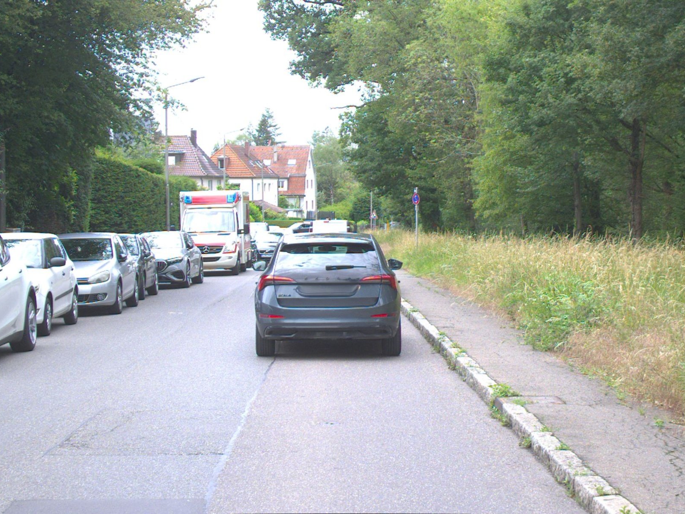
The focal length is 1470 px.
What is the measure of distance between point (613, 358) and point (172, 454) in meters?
5.49

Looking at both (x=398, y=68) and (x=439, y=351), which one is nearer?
(x=439, y=351)

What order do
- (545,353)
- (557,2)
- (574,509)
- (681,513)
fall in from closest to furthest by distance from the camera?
(681,513)
(574,509)
(545,353)
(557,2)

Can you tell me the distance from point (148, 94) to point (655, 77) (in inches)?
702

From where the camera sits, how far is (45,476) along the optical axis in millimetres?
9065

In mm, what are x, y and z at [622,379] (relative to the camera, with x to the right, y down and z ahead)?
(2605, 1130, 13633)

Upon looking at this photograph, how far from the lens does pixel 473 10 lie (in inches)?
1982

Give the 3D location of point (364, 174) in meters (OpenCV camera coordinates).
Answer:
(1.20, -4.33, 77.77)

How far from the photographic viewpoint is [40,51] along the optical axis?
30868mm

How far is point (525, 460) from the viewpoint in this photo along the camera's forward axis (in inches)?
381

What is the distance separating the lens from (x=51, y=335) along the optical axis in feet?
69.3

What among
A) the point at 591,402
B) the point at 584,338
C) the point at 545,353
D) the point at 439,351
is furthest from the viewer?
the point at 439,351

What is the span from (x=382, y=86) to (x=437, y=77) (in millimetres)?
8825

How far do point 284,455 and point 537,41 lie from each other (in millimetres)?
25097

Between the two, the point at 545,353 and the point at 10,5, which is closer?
the point at 545,353

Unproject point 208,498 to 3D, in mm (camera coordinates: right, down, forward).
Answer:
(-771, 1374, 8415)

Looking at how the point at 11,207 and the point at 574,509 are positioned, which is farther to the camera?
the point at 11,207

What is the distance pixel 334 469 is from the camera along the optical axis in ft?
30.3

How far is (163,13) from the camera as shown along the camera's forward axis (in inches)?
1242

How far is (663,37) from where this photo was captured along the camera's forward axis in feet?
73.6

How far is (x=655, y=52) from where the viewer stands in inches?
879

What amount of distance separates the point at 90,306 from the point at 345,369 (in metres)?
8.81

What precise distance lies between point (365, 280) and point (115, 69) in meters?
17.9
